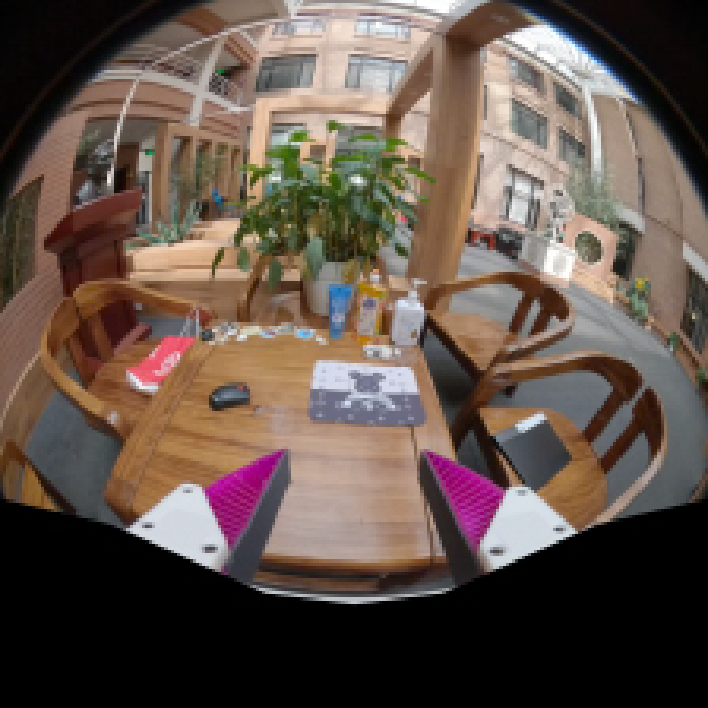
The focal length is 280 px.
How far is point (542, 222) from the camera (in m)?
5.771
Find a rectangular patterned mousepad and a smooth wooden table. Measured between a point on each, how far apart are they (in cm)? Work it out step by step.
Rectangular patterned mousepad: pixel (368, 393), depth: about 63.6 cm
Smooth wooden table: pixel (301, 475), depth: about 43.9 cm
Offset across the image: about 17.0 cm
Depth offset = 63.6 - 43.9 = 19.7 cm
Total distance = sqrt(offset across the image^2 + depth offset^2) = sqrt(17.0^2 + 19.7^2) = 26.0 cm
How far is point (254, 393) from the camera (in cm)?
59.3
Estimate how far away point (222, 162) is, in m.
5.048
